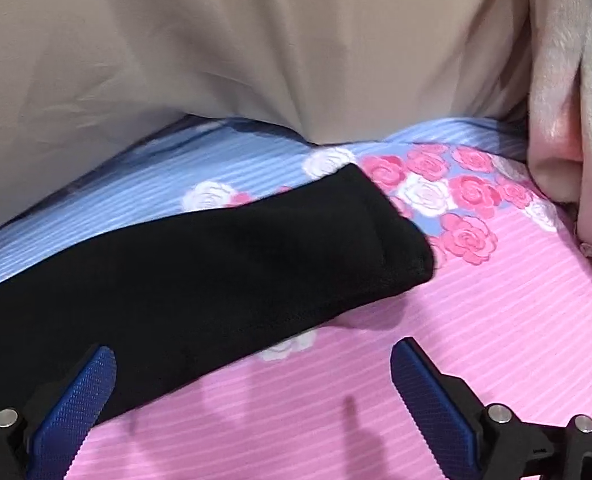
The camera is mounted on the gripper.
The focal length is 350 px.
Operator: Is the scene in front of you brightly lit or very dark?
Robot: Brightly lit
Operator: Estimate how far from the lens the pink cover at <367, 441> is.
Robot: 140 millimetres.
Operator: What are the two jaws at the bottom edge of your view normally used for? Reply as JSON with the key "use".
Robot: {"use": "gripping and holding objects"}
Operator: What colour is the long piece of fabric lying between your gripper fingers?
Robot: Black
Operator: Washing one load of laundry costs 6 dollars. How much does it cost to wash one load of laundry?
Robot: 6 dollars
